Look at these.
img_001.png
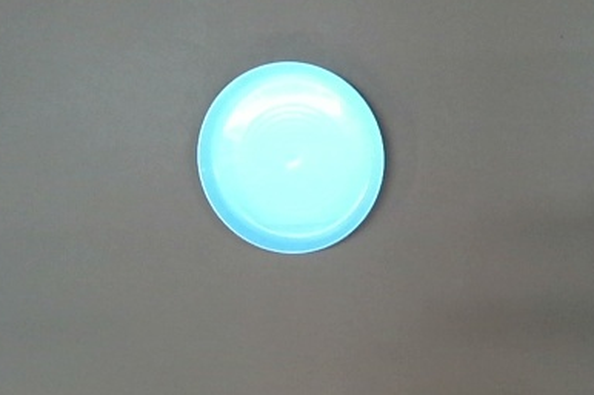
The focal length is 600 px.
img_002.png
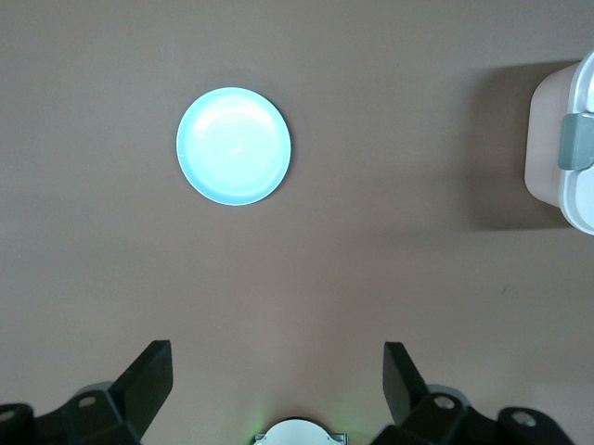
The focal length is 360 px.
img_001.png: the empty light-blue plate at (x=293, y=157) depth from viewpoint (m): 0.593
